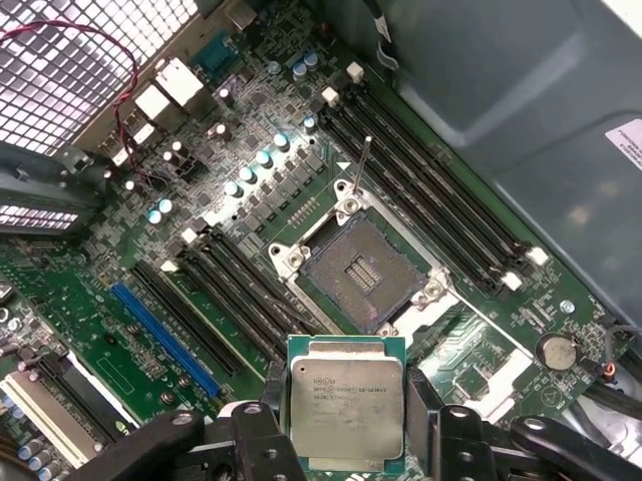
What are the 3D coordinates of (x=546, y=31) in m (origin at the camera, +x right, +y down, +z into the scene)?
(0.072, -0.068, 0.124)

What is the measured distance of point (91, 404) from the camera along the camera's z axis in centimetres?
17.8

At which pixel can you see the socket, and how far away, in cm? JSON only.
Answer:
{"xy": [363, 274], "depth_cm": 24.2}

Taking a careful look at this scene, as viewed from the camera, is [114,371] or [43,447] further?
[43,447]

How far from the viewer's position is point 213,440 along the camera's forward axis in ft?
0.328

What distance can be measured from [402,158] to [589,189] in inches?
3.98

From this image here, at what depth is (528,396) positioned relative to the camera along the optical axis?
0.788 ft

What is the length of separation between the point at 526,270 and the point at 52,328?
0.792 ft

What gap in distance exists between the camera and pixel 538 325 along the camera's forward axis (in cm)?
24.0

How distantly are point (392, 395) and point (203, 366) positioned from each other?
0.141 metres

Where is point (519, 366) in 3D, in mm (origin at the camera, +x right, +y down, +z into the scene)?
(96, 57, 190)

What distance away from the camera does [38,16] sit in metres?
0.150

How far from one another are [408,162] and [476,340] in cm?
11.6

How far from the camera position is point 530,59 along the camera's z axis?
0.139 m

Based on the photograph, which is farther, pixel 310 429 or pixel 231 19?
pixel 231 19

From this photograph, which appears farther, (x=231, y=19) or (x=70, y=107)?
(x=231, y=19)

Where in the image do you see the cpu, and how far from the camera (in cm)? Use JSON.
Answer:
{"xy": [346, 406], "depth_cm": 15.2}

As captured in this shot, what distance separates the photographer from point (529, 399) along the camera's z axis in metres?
0.240

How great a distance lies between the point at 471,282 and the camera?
24.1 cm
